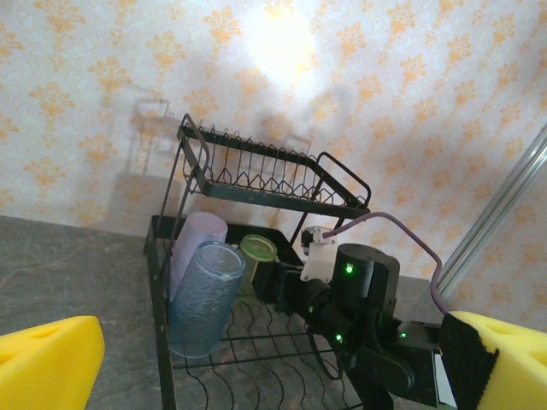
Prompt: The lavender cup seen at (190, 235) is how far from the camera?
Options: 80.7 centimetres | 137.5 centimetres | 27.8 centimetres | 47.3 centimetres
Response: 47.3 centimetres

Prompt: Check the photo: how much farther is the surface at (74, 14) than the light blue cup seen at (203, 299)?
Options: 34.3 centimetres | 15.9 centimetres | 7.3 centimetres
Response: 7.3 centimetres

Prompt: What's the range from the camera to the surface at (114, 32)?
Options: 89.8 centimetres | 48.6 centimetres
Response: 48.6 centimetres

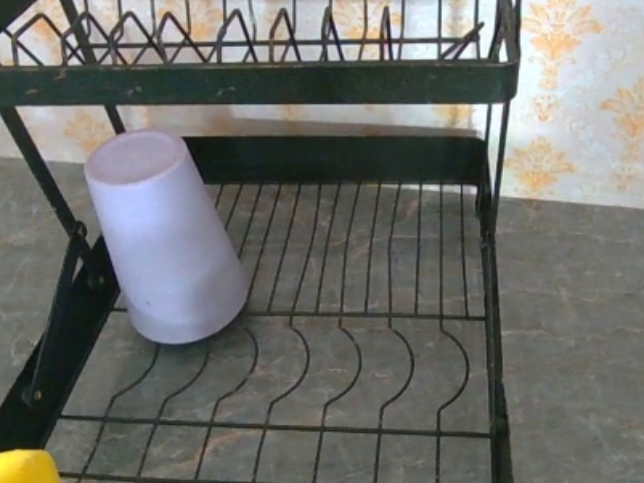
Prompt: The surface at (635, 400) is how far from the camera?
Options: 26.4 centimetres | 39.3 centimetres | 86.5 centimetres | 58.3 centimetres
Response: 39.3 centimetres

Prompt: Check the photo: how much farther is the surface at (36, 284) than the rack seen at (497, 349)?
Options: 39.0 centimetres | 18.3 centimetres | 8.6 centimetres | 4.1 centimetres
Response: 18.3 centimetres

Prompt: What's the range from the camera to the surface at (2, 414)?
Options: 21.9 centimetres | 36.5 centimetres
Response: 36.5 centimetres

